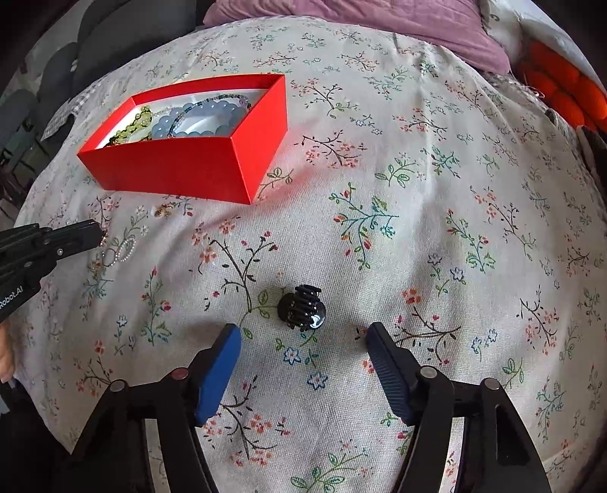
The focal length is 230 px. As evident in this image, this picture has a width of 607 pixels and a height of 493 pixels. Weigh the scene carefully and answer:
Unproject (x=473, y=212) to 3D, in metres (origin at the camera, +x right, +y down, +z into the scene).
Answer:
(0.130, -0.042, 0.143)

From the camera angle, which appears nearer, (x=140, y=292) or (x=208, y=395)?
(x=208, y=395)

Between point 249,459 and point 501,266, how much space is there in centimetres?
20.0

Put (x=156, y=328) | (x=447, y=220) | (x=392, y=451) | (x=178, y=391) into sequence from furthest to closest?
(x=447, y=220), (x=156, y=328), (x=392, y=451), (x=178, y=391)

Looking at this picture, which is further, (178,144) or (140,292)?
(140,292)

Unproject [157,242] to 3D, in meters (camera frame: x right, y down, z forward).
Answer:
(-0.105, -0.017, 0.142)

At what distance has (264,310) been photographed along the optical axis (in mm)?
124

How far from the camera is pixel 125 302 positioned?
13.0cm

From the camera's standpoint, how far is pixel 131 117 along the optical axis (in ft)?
0.496

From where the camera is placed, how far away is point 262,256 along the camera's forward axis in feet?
0.437

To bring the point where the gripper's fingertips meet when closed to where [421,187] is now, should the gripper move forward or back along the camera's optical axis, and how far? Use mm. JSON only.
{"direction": "forward", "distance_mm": 24}

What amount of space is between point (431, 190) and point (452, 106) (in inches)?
6.34

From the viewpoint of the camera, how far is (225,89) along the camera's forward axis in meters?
0.149

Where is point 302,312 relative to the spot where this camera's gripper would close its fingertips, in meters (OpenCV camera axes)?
(-0.002, -0.015, -0.020)

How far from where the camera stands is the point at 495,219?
140mm

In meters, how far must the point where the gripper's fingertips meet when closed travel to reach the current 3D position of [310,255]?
0.043

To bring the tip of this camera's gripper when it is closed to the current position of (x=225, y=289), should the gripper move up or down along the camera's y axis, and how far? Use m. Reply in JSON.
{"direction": "up", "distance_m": 0.024}

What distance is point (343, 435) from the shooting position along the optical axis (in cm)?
9.4

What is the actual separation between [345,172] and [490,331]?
14.4 centimetres

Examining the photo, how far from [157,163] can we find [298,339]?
14.4 cm

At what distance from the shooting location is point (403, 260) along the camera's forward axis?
0.133 meters

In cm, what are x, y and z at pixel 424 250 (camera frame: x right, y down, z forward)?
(7.6, -1.0, 13.4)

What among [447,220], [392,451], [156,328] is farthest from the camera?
[447,220]

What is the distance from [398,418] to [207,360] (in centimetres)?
9.9

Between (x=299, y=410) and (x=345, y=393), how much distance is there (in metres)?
0.025

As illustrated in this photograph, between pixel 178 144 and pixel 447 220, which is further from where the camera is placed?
pixel 447 220

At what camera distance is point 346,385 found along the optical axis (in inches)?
4.18
